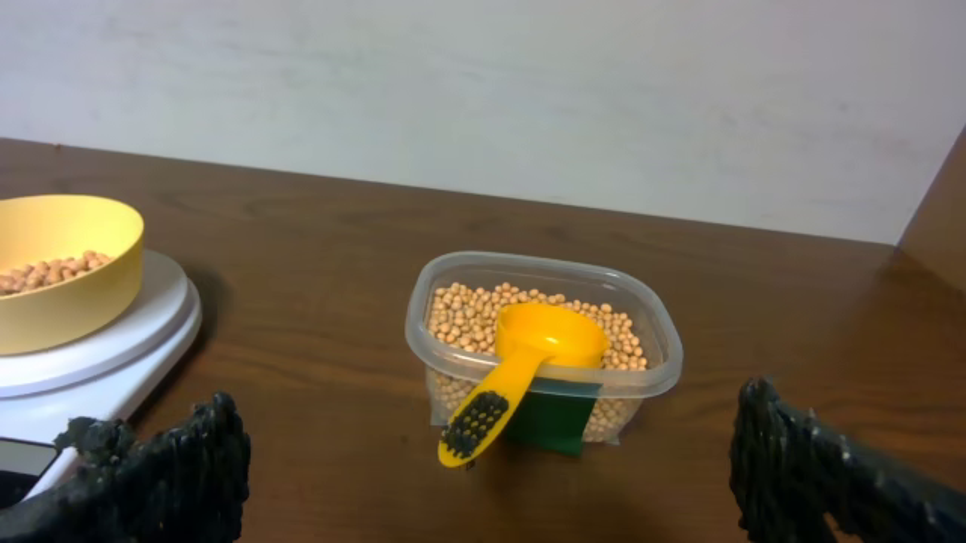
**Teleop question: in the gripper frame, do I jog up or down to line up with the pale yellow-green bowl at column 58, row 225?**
down

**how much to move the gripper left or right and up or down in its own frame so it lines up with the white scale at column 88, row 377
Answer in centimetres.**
22.1 left; 9.8 down

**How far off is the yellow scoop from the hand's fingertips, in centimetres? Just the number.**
22.2

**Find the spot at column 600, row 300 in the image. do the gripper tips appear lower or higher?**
lower

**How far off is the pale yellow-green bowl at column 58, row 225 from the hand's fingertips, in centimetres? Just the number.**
36.7

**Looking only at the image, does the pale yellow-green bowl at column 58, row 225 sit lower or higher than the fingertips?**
higher

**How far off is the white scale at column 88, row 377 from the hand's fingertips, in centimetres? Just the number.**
28.4

